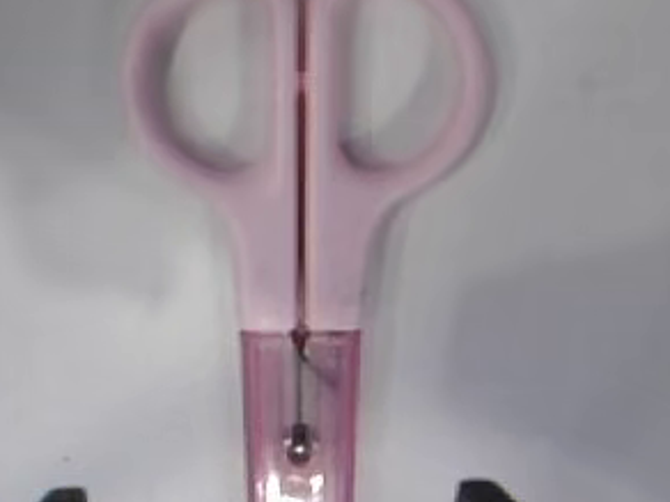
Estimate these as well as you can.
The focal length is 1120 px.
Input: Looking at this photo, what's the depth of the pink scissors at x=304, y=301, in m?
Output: 0.173
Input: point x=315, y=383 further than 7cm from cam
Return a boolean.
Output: True
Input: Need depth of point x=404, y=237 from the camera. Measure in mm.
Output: 173
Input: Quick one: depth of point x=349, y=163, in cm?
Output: 17.1
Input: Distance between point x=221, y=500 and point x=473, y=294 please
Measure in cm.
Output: 5.2
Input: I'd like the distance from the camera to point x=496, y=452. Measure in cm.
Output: 17.9
